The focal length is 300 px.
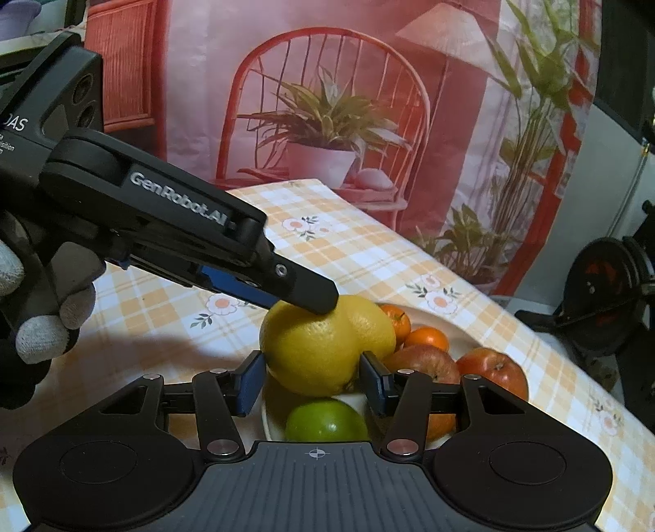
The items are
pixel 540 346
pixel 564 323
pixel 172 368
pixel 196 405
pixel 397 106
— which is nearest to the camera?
pixel 196 405

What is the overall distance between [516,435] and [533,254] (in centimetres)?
95.1

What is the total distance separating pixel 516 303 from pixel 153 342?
1.416m

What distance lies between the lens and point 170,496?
4.0cm

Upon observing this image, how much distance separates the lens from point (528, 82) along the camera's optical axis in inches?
17.80

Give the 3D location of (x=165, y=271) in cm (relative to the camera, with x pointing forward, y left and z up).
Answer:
(16.6, 8.7, 0.9)

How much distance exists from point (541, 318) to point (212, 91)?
4.691ft

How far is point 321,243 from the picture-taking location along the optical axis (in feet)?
1.259

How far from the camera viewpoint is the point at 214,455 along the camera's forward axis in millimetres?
54

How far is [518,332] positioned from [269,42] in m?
0.603

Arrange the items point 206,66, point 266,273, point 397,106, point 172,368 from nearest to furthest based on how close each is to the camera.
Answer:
point 266,273 → point 172,368 → point 206,66 → point 397,106

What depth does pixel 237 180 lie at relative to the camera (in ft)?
1.964

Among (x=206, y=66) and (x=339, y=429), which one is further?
(x=206, y=66)

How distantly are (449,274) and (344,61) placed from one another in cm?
42.6

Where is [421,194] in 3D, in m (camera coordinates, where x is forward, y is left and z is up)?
(0.649, -0.246, 0.211)

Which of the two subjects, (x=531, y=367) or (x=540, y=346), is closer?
(x=531, y=367)

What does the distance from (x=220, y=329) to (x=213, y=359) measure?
32 mm

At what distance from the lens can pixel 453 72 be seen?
1.508 ft

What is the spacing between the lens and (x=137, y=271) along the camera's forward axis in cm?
29.1

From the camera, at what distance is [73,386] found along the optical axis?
0.175 meters

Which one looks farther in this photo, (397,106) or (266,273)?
(397,106)

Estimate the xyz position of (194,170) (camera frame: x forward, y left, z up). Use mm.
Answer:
(568, 248, 241)

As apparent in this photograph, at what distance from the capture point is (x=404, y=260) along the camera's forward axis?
38.2 cm
